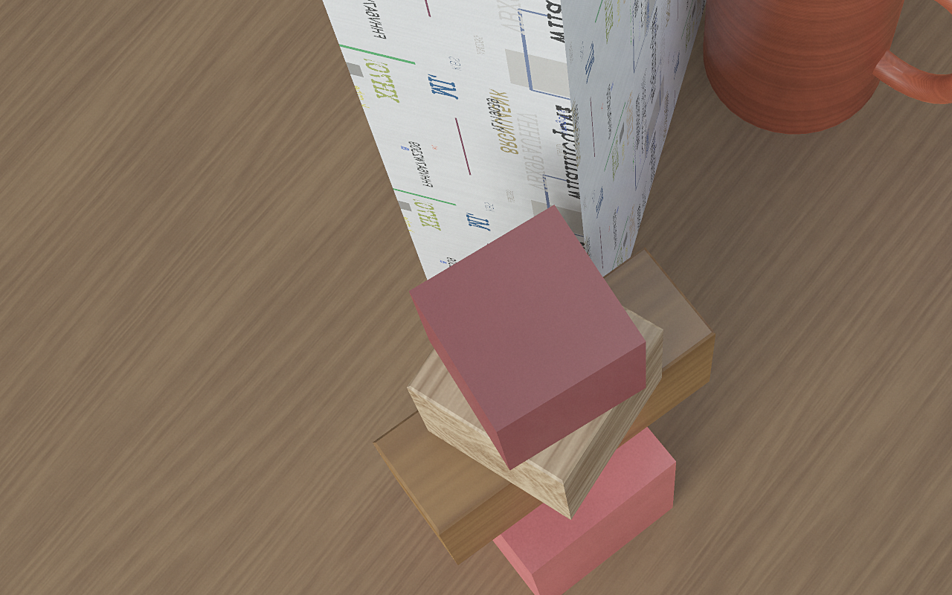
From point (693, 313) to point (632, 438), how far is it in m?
0.059

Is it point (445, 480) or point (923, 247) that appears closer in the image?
point (445, 480)

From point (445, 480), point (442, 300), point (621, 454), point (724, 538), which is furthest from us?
point (724, 538)

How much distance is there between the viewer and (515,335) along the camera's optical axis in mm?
387

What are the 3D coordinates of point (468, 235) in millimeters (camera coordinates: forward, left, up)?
(499, 2, 18)

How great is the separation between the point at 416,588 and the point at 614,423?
6.55 inches

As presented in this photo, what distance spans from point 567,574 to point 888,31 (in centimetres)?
20.9

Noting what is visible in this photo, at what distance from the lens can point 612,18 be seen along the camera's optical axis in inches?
16.40

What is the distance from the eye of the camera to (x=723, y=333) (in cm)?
59.6

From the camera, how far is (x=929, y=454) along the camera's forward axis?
576 mm

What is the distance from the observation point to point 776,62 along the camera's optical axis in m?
0.567

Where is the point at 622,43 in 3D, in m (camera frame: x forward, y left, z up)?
(0.444, -0.038, 0.066)

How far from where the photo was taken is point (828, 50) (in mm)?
555

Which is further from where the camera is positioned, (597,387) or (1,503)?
(1,503)

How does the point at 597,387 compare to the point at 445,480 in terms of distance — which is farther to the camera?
the point at 445,480

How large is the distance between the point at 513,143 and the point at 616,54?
4.2 centimetres

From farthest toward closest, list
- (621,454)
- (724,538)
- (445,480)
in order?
(724,538), (621,454), (445,480)

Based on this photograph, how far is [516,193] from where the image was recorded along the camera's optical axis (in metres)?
0.454

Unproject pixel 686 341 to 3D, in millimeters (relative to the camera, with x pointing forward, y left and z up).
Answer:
(471, -58, -12)

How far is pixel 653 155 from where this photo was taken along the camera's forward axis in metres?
0.594

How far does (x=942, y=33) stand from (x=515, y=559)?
256 mm

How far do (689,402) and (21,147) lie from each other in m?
0.269

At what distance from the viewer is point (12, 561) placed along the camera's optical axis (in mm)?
595
